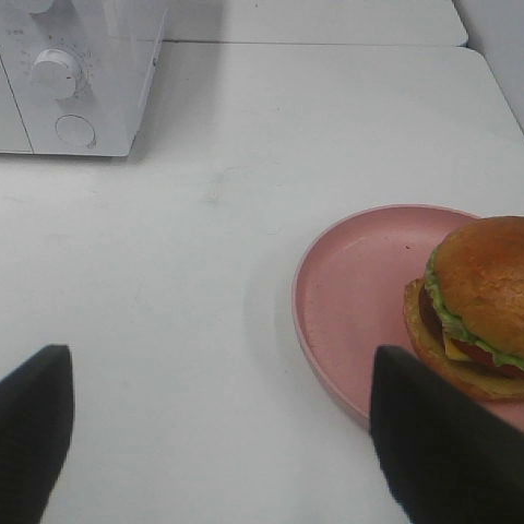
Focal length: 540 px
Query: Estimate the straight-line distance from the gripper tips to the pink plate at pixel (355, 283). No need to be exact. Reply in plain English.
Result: The pink plate at pixel (355, 283) is 33 cm away.
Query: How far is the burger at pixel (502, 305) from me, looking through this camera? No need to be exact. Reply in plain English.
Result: Maybe 32 cm.
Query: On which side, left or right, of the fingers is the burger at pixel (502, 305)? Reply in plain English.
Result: Hmm, right.
